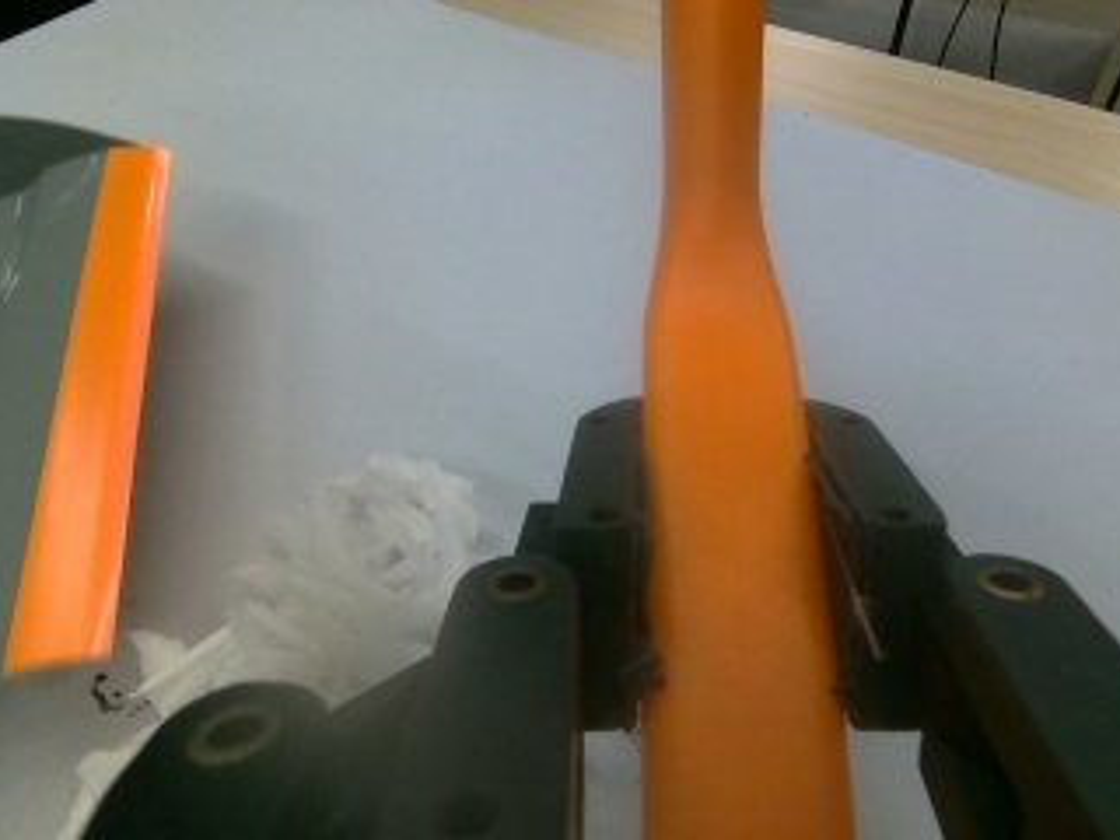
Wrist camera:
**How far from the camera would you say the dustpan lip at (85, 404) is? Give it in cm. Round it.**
19 centimetres

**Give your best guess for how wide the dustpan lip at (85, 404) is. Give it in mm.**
19 millimetres

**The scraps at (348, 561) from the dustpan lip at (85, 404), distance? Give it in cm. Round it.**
7 centimetres

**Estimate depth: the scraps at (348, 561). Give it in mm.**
195 millimetres

